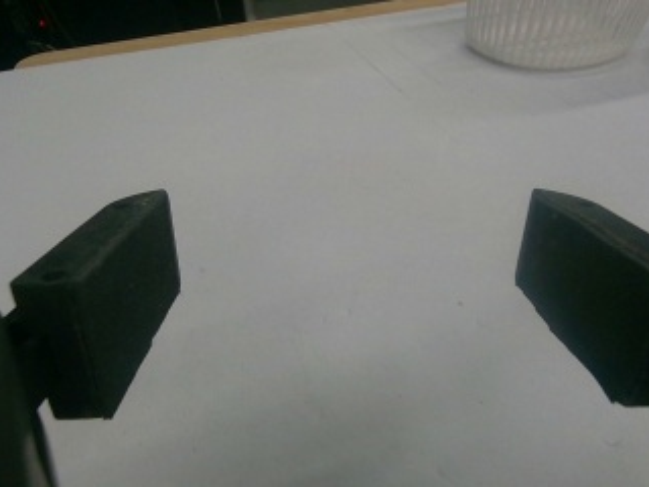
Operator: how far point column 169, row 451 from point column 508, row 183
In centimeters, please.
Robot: The 3D distance between point column 169, row 451 and point column 508, row 183 comes to 18.8 centimeters.
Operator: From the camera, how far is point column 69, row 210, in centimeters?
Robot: In this image, the depth of point column 69, row 210 is roughly 21.7 centimeters.
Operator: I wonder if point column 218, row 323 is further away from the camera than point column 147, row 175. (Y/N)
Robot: N
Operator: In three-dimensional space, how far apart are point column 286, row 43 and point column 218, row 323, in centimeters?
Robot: A straight line from point column 286, row 43 to point column 218, row 323 would be 28.3 centimeters long.
